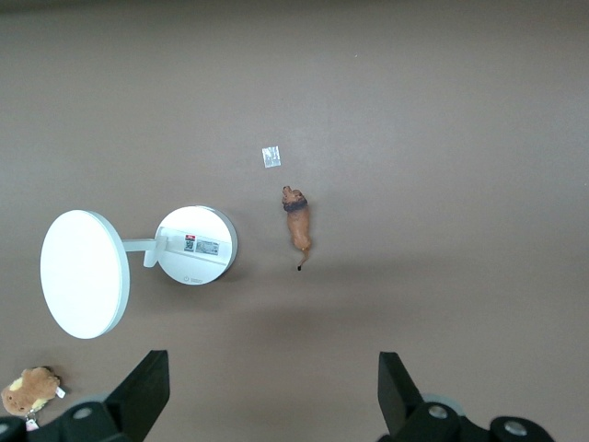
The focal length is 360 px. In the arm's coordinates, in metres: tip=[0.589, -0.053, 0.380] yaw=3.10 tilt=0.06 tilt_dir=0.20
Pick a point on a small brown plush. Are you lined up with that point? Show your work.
Small brown plush: pixel (295, 204)
Where the gripper would land: (304, 242)
Offset right in the image ≈ -0.010 m
Offset up in the image ≈ 0.056 m
Image right, in the arm's axes = (cos(yaw), sin(yaw)) = (cos(3.10), sin(3.10)) = (-0.999, 0.042)
Image up, in the arm's axes = (-sin(yaw), cos(yaw)) = (-0.042, -0.999)
Move = offset right · image right + offset up · image up = -0.010 · (-0.999, 0.042) + 0.056 · (-0.042, -0.999) = (0.008, -0.056) m
New position = tip + move = (0.589, -0.053) + (0.008, -0.056) = (0.597, -0.109) m
Length of the move = √(0.008² + (-0.056)²) = 0.057 m
Lined up (within 0.02 m)? 0.057 ≥ 0.02, so no
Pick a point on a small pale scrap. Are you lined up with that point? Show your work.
Small pale scrap: pixel (271, 154)
Where the gripper would land: (304, 242)
Offset right in the image ≈ -0.051 m
Offset up in the image ≈ 0.131 m
Image right, in the arm's axes = (cos(yaw), sin(yaw)) = (cos(3.10), sin(3.10)) = (-0.999, 0.042)
Image up, in the arm's axes = (-sin(yaw), cos(yaw)) = (-0.042, -0.999)
Move = offset right · image right + offset up · image up = -0.051 · (-0.999, 0.042) + 0.131 · (-0.042, -0.999) = (0.045, -0.133) m
New position = tip + move = (0.589, -0.053) + (0.045, -0.133) = (0.634, -0.186) m
Length of the move = √(0.045² + (-0.133)²) = 0.140 m
Lined up (within 0.02 m)? 0.140 ≥ 0.02, so no
